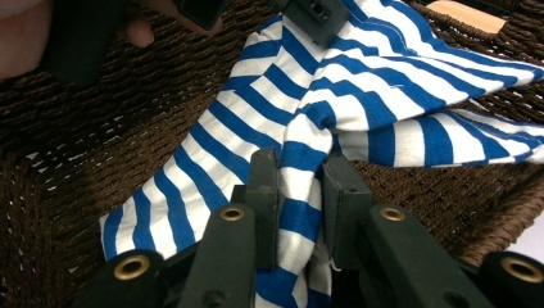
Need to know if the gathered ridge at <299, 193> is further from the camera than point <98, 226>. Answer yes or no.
No
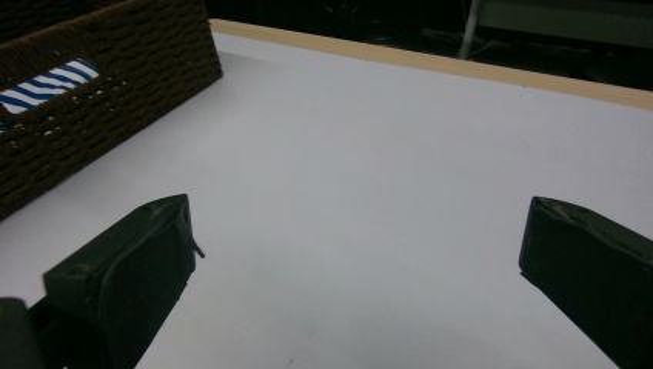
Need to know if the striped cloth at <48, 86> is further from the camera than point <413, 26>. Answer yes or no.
No
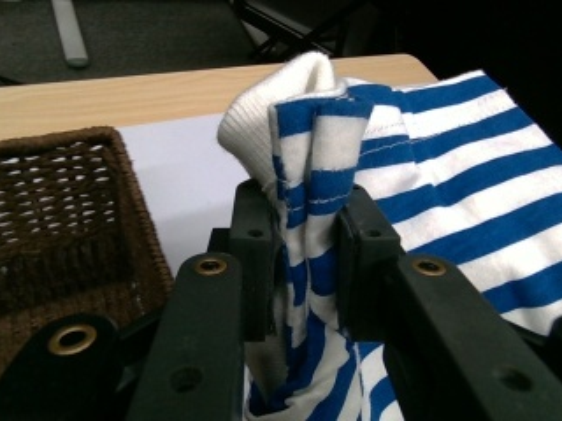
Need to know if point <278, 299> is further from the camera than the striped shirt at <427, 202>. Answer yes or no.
No
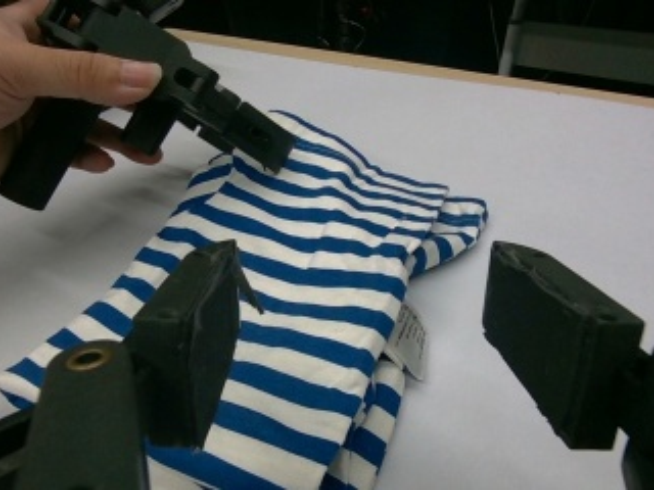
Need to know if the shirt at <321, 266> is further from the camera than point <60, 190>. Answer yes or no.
No
